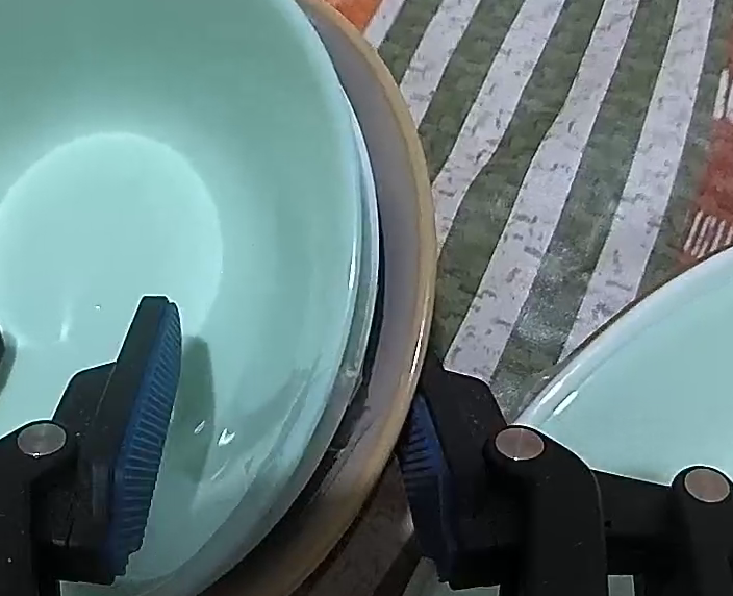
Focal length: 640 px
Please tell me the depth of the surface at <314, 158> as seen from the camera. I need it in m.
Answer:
0.10 meters
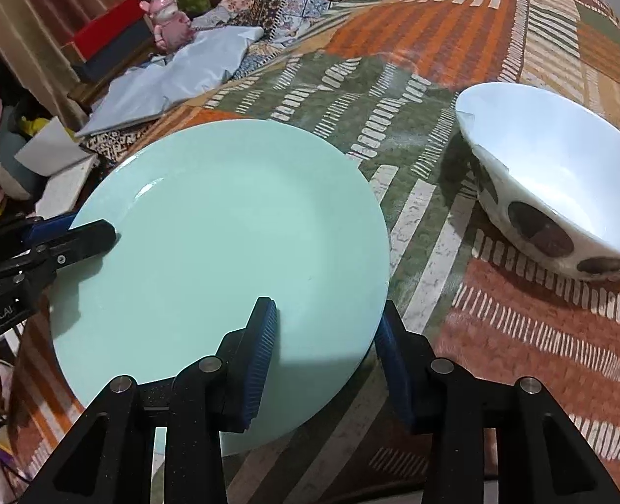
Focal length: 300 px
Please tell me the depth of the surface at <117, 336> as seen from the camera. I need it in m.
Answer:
0.13 meters
